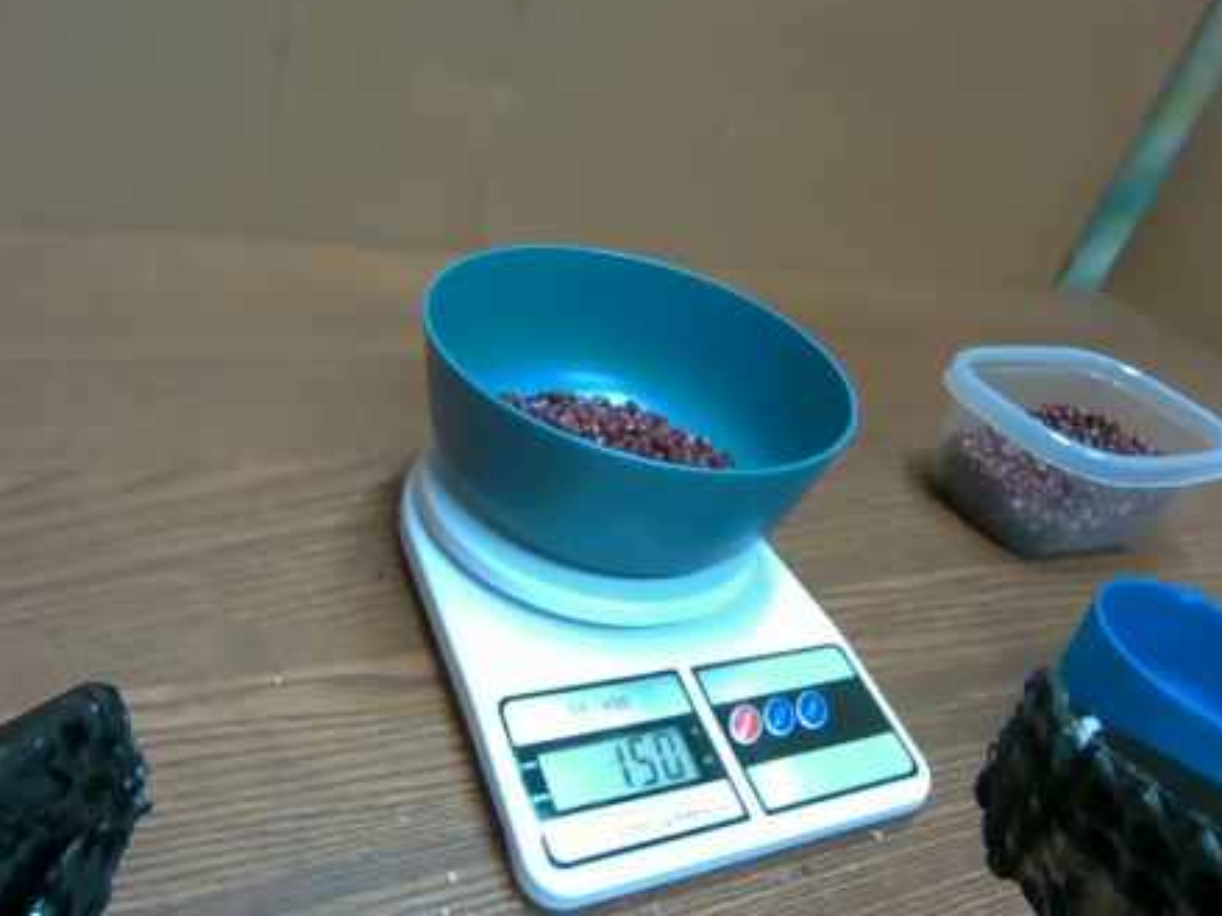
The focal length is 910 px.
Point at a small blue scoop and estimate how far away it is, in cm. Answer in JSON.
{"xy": [1187, 705], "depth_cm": 33.0}
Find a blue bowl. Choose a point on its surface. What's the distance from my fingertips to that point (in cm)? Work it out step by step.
Where the fingertips would meet: pixel (573, 738), depth ≈ 9.5 cm
Blue bowl: pixel (552, 316), depth ≈ 41.1 cm
Ahead = object depth - fingertip depth = 41.1 - 9.5 = 31.6 cm
Right of the fingertips ≈ -1.3 cm
Down from the fingertips ≈ -8.0 cm
Distance = sqrt(ahead^2 + right^2 + down^2) = sqrt(31.6^2 + (-1.3)^2 + (-8.0)^2) = 32.6 cm
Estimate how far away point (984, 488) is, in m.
0.48
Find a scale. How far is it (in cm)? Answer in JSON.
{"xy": [694, 744], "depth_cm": 29.7}
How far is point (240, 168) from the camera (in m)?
0.57
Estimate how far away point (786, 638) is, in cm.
34.7
